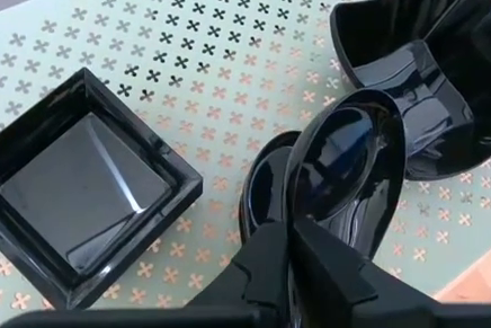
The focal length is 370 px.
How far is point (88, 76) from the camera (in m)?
0.138
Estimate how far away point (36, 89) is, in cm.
17.3
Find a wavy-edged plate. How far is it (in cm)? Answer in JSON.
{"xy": [451, 64], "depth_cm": 19.4}
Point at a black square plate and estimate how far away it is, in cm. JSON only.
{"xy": [69, 211], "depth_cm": 13.8}
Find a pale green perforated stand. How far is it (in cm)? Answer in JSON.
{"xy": [24, 92], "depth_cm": 17.1}
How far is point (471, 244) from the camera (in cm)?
18.0
